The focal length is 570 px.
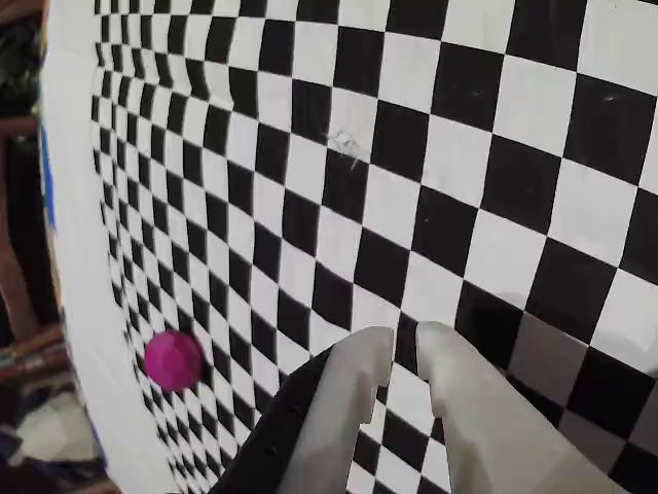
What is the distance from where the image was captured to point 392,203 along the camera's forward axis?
16.4 cm

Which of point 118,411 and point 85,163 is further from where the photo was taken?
point 118,411

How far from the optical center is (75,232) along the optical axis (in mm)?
454

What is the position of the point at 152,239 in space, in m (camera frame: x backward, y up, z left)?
(-0.306, 0.002, 0.125)

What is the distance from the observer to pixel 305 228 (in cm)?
19.6

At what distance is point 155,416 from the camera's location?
1.310 feet

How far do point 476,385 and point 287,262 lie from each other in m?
0.125

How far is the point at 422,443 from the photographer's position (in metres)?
0.181

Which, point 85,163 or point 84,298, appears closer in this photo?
point 85,163

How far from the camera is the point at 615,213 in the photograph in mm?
116

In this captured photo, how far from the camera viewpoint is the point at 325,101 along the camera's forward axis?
17.5 cm

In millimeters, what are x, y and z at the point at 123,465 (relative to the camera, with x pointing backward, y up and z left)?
(-580, -274, 302)

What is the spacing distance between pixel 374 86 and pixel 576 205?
6.9 centimetres

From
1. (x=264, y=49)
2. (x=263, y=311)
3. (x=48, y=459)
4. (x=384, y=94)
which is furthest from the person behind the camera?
(x=48, y=459)

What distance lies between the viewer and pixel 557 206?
12.6 centimetres

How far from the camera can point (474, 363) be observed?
10.2 cm

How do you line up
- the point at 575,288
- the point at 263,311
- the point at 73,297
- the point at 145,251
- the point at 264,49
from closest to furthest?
1. the point at 575,288
2. the point at 264,49
3. the point at 263,311
4. the point at 145,251
5. the point at 73,297

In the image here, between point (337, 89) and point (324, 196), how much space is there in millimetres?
36

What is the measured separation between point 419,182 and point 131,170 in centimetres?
22.1

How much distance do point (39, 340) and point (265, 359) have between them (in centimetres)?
64.0

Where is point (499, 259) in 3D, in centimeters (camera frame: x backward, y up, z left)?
(-14.2, -0.4, -3.3)

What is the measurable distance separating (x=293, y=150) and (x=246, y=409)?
144 millimetres

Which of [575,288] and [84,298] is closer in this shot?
[575,288]
